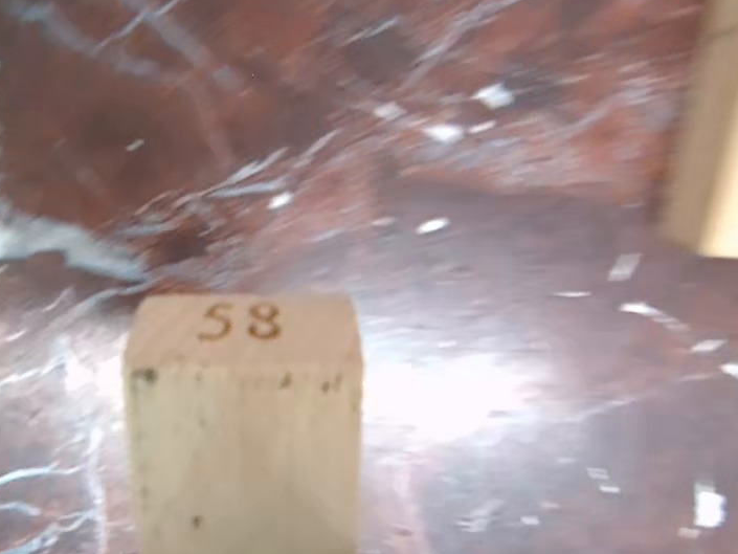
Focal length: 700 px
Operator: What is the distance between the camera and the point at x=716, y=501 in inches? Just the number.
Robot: 7.3
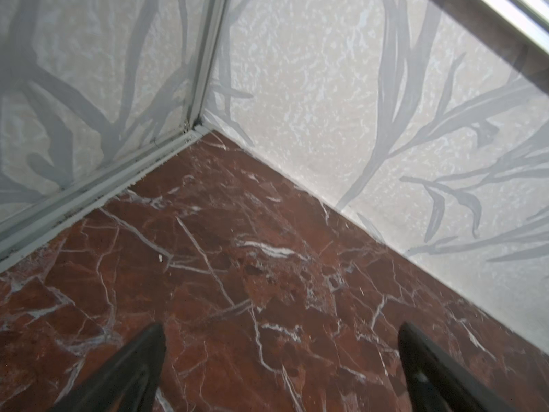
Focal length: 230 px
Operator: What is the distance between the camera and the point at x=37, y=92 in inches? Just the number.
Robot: 10.0
